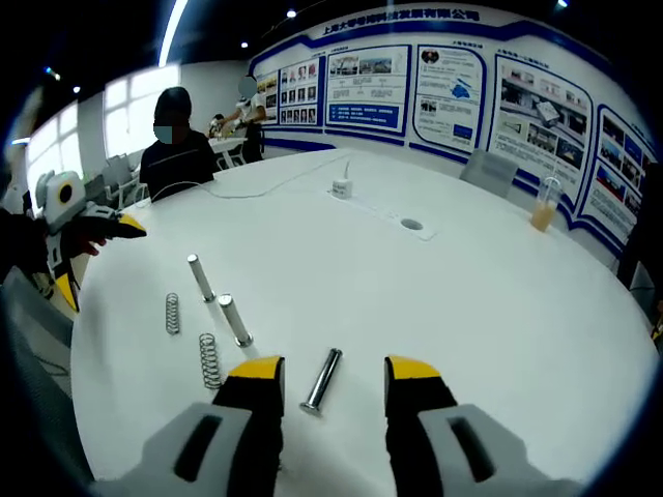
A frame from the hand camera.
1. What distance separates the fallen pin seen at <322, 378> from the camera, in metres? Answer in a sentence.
From the viewpoint of this photo, the fallen pin seen at <322, 378> is 0.148 metres away.
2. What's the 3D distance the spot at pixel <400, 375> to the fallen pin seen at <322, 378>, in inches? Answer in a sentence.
From the spot at pixel <400, 375> to the fallen pin seen at <322, 378> it is 3.3 inches.
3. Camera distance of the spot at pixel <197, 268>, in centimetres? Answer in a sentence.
In this image, the depth of the spot at pixel <197, 268> is roughly 18.8 centimetres.
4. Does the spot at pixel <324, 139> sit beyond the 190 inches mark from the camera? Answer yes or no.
no
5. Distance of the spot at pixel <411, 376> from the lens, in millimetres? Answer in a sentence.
The spot at pixel <411, 376> sits 83 millimetres from the camera.
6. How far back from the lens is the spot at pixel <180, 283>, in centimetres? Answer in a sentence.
Along the camera's viewing axis, the spot at pixel <180, 283> is 23.2 centimetres out.
